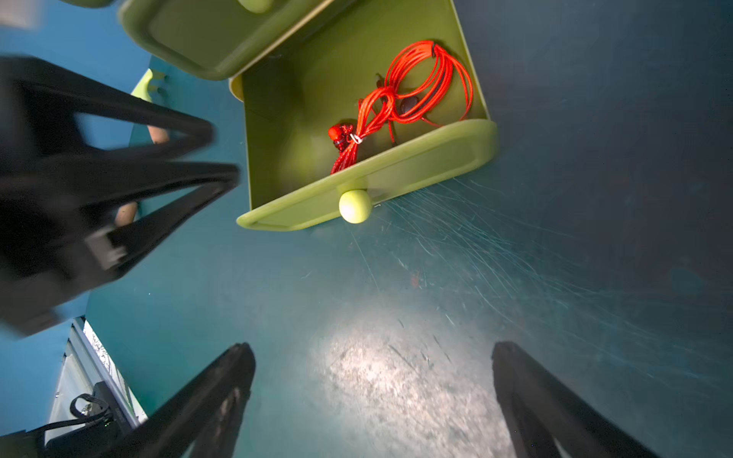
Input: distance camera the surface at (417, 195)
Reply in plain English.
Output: The depth of the surface at (417, 195) is 20.5 centimeters.
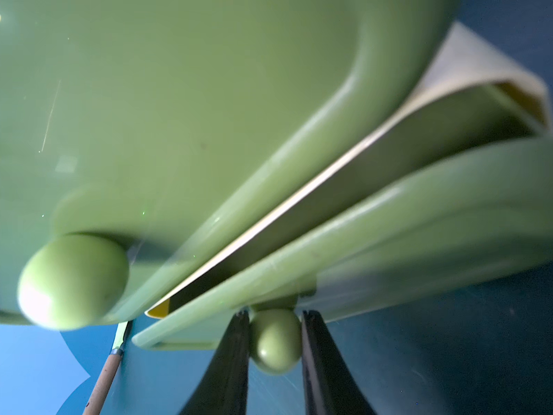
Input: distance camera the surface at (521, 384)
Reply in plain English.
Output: The depth of the surface at (521, 384) is 7.6 centimeters.
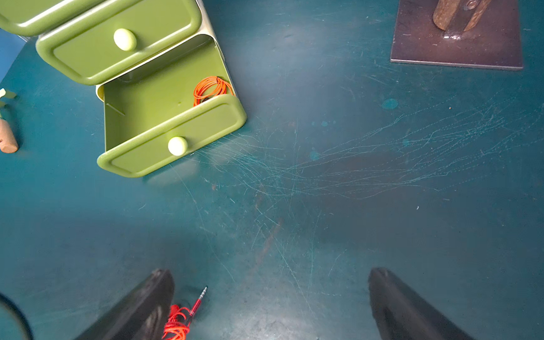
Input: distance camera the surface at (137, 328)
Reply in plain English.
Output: The depth of the surface at (137, 328) is 7.3 centimeters.
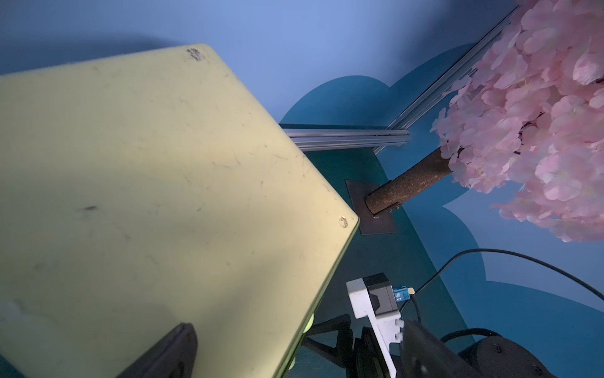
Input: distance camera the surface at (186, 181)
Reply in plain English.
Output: The depth of the surface at (186, 181) is 12.6 centimeters.
